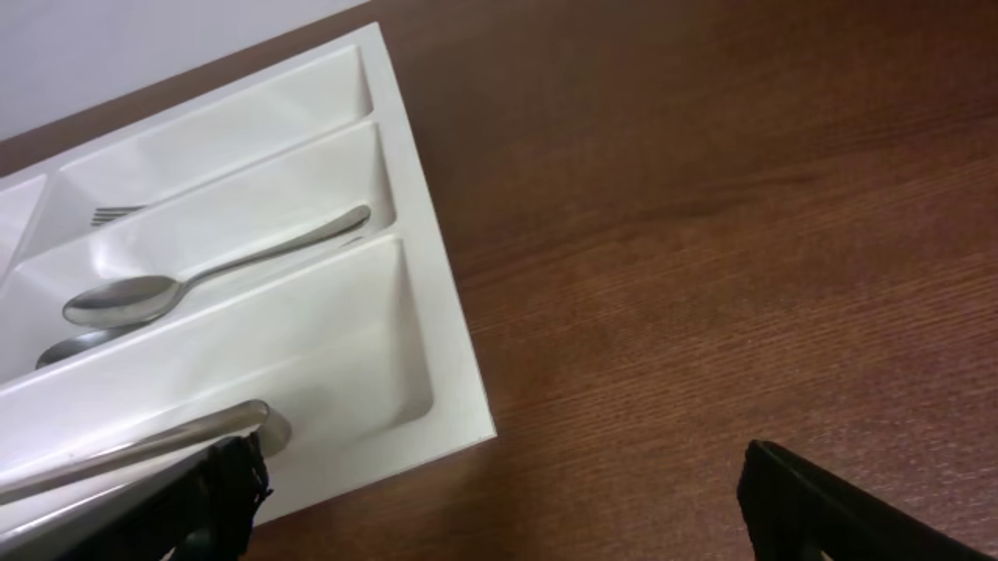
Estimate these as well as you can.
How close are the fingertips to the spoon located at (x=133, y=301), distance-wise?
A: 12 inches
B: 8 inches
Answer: A
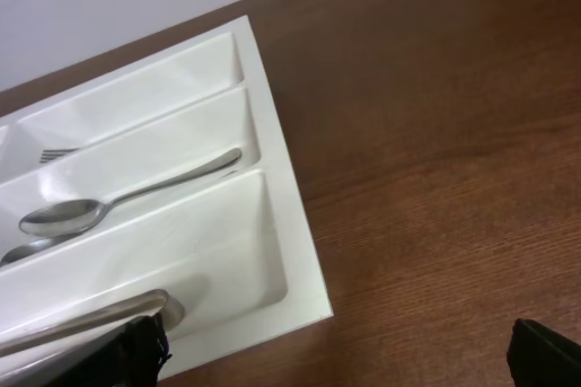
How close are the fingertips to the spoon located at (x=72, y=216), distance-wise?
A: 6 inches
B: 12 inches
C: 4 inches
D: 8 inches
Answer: B
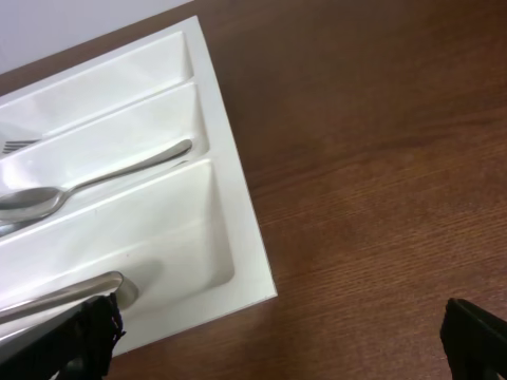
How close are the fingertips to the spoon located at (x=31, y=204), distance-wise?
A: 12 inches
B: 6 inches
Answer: A
